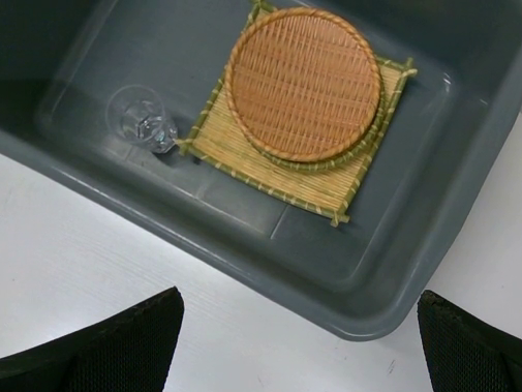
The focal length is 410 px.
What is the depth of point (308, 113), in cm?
47.4
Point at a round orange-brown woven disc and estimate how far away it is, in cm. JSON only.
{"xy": [302, 72], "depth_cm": 47.6}
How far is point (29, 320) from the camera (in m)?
0.487
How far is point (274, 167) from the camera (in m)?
0.492
